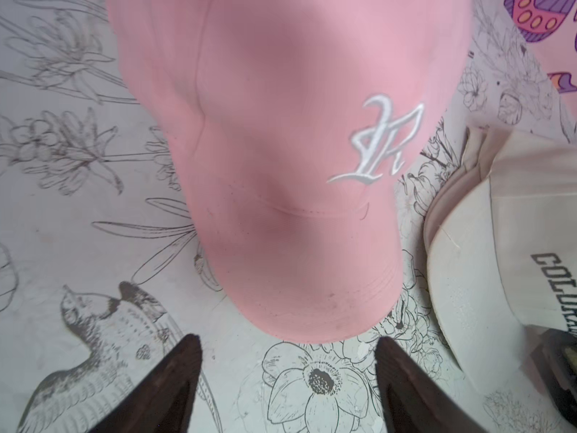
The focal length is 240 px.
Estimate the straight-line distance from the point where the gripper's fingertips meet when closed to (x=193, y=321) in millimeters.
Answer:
84

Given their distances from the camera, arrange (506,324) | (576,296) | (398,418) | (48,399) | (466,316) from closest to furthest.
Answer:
1. (398,418)
2. (48,399)
3. (576,296)
4. (466,316)
5. (506,324)

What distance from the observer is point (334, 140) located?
8.6 cm

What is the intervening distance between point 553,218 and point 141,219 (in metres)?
0.320

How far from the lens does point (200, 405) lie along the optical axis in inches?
5.98

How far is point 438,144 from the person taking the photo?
25.9 centimetres

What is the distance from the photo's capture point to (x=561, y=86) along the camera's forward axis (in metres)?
0.396

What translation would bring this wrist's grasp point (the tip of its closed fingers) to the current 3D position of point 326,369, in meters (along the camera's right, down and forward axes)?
(0.029, 0.061, 0.091)

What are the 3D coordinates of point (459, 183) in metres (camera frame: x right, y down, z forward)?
(0.185, -0.033, 0.260)

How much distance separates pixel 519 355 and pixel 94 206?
0.434 m

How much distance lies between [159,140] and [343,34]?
0.428ft

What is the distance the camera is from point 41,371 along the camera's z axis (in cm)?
12.5

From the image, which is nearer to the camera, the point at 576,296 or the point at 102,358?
the point at 102,358

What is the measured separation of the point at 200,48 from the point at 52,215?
0.126 m

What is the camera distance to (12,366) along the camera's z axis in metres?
0.121

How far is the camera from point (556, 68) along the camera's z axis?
381 mm

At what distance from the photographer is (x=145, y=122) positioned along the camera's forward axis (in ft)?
0.500

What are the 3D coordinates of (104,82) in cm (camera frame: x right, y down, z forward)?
(-11.1, -7.6, 14.5)

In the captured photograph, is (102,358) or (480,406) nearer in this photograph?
(102,358)

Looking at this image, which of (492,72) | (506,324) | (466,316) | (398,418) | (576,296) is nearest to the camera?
(398,418)

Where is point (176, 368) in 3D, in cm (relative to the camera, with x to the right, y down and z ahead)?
(-3.5, 4.4, 7.7)

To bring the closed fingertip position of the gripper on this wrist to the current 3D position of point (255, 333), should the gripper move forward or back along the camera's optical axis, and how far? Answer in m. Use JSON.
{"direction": "forward", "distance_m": 0.072}

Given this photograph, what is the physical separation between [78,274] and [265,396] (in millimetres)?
135

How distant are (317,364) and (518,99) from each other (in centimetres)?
42.6

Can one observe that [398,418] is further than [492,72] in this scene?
No

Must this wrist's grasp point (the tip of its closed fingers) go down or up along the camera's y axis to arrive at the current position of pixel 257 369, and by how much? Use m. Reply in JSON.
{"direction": "down", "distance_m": 0.049}

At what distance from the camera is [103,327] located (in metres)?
0.136
